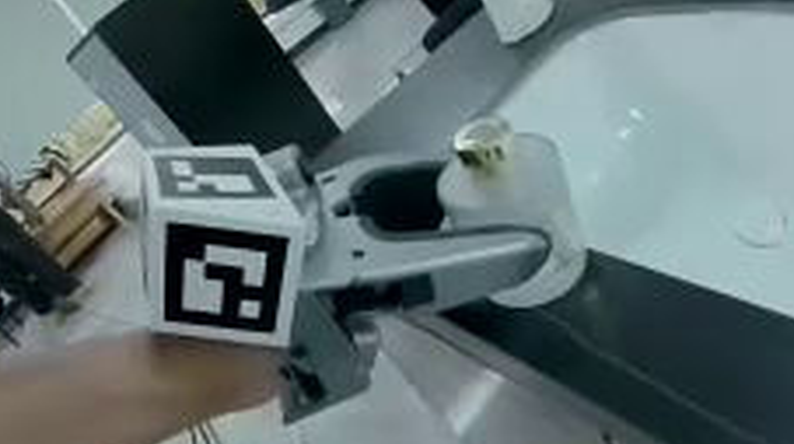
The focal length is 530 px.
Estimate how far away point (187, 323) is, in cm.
23.0
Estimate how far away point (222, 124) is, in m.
1.184
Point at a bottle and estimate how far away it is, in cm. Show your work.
Location: (505, 180)
Edges: (463, 226), (569, 191)
Span in the image = √((569 - 463)² + (226 - 191)²) = 112 px
True span ≈ 5.7 cm
Depth = focal length × true span / span in the image = 530 × 5.7 / 112 = 27.0 cm
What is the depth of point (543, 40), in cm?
51.2
